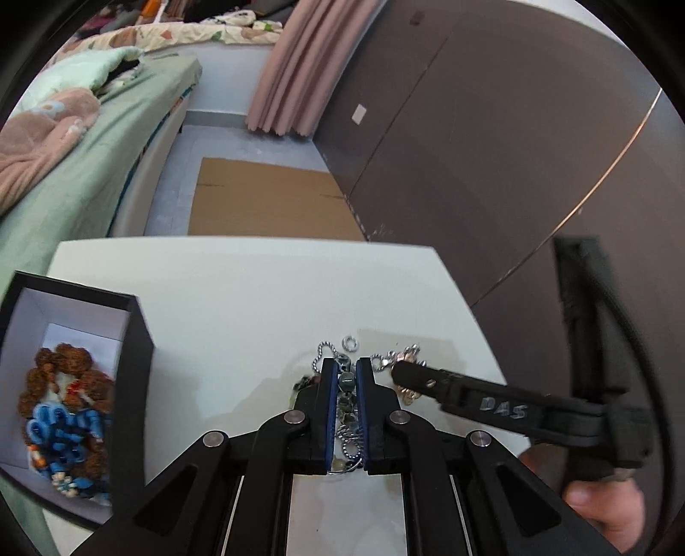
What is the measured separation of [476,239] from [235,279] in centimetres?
62.0

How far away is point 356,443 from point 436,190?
29.53 inches

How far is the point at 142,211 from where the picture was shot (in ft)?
1.56

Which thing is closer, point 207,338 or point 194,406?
point 194,406

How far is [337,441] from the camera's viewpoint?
15.3 centimetres

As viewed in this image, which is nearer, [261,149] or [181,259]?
[181,259]

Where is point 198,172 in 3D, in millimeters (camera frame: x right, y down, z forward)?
(-601, -512, 871)

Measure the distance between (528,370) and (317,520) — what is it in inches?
23.31

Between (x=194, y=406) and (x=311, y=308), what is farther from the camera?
(x=311, y=308)

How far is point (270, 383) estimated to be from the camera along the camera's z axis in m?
0.16

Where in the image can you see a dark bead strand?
[346, 378]

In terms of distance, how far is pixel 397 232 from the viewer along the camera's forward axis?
877 millimetres

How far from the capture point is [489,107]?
0.50 metres

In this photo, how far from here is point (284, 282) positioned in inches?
8.23

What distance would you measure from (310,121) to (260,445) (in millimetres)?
1595

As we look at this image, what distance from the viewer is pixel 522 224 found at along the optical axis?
0.50 meters

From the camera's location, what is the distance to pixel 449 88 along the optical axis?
598mm

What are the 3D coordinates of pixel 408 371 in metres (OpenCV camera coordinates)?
(0.040, 0.047, 0.160)
